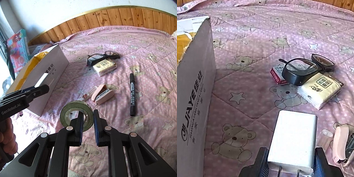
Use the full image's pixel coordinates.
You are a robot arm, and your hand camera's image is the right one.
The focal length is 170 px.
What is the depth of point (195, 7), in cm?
48.5
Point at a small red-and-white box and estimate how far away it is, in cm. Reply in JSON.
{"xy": [276, 75], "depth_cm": 29.8}
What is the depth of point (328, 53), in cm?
40.5
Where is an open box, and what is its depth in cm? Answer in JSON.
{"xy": [180, 98], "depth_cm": 14.0}
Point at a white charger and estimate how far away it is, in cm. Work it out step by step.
Position in the image: (293, 139)
Edge pixels: (270, 148), (314, 151)
Apparent span = √((314 - 270)² + (151 - 148)²) = 44 px
Real span ≈ 3.1 cm
Depth = focal length × real span / apparent span = 170 × 3.1 / 44 = 12.0 cm
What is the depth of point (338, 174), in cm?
8.9
